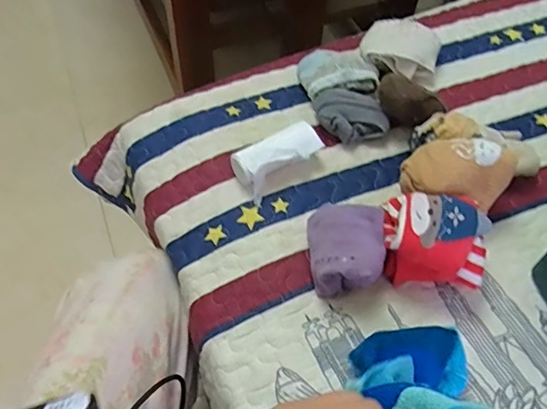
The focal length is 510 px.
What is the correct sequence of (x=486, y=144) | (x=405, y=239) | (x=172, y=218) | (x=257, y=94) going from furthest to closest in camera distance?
(x=257, y=94) > (x=172, y=218) > (x=486, y=144) > (x=405, y=239)

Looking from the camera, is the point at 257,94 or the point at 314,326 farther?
the point at 257,94

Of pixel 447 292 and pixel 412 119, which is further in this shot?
pixel 412 119

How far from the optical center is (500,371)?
0.428 m

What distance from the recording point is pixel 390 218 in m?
0.453

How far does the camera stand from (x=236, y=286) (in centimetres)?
48.1

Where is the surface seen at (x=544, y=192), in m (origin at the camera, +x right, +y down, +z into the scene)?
(0.286, -0.012, 0.542)

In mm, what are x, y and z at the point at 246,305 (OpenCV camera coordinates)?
(-25, 93, 472)

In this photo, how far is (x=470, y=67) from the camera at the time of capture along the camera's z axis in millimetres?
645

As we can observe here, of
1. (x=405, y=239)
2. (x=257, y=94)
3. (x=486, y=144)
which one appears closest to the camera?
(x=405, y=239)

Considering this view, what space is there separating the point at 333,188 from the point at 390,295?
0.126m

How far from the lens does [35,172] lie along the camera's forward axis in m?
1.224

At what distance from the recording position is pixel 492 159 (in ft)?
1.527

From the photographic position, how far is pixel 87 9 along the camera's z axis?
142.7cm

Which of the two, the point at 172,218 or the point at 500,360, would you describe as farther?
the point at 172,218

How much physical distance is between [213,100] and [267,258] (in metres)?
0.226

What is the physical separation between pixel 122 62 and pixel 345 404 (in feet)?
4.524

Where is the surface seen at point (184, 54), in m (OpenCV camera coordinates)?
(-0.177, -0.299, 1.023)

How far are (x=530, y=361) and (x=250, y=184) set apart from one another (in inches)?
11.77

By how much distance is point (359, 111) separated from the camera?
561 millimetres

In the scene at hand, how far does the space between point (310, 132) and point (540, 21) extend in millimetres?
413

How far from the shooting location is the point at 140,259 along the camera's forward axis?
54.3 centimetres

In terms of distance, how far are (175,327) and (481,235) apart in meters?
0.303
